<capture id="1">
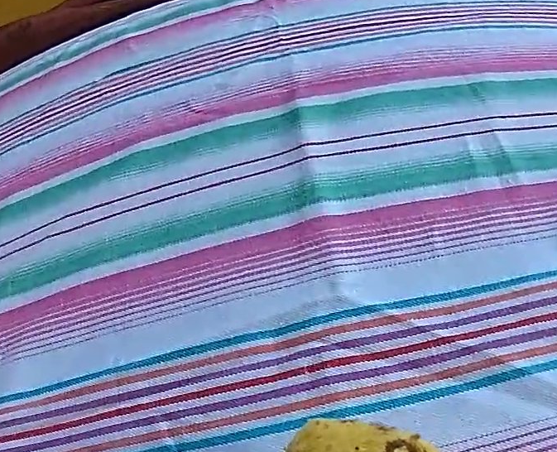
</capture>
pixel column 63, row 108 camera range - 0.27 m
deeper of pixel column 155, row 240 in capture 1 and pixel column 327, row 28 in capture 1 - pixel column 327, row 28 in capture 1
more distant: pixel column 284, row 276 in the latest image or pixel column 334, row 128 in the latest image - pixel column 334, row 128 in the latest image
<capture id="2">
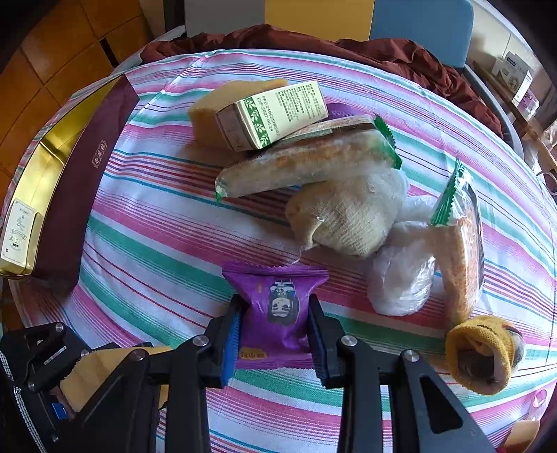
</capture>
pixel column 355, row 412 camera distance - 0.04 m
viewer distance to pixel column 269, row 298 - 0.09 m
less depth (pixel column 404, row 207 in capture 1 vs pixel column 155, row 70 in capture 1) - pixel column 404, row 207 in capture 1
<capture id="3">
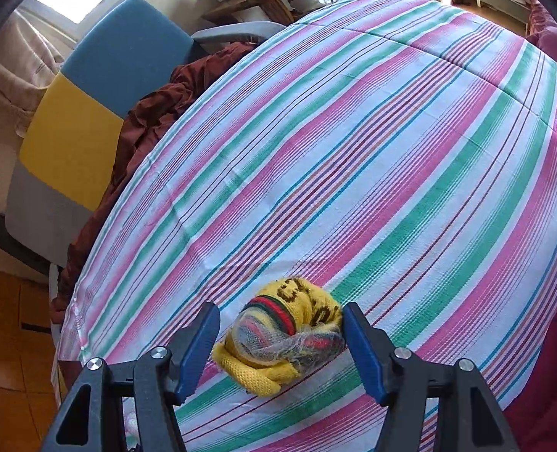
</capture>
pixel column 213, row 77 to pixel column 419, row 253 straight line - 0.52 m
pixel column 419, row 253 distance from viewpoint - 0.13 m
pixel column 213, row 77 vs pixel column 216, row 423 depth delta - 0.29 m
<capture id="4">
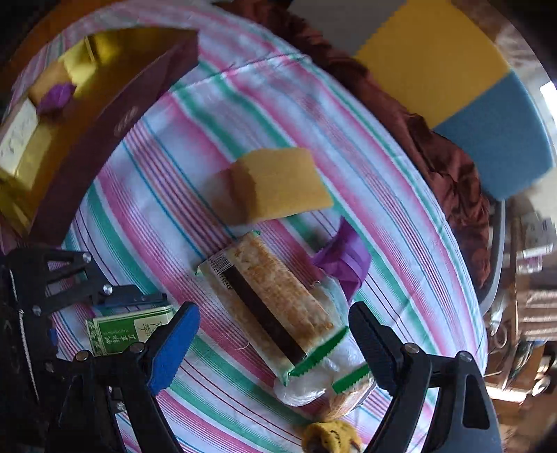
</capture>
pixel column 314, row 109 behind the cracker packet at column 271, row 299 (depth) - 0.09 m
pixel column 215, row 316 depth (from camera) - 0.15 m
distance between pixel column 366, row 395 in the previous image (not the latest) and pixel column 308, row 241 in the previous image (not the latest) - 0.11 m
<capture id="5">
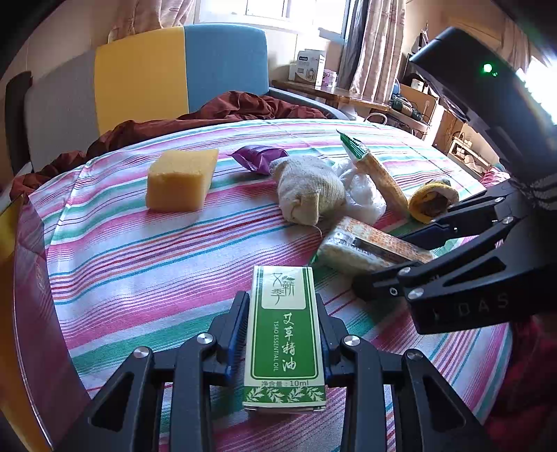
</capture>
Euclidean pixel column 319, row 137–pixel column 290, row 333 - 0.35 m
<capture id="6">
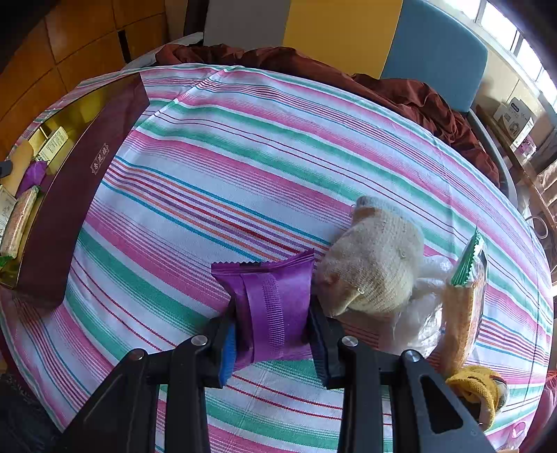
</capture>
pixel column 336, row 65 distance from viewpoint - 0.56 m
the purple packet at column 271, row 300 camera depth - 0.10 m
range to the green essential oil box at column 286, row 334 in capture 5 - 0.08 m
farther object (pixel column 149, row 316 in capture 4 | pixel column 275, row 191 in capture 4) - pixel column 275, row 191 in capture 4
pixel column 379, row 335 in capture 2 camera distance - 0.11 m
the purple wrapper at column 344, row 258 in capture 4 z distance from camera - 0.16 m
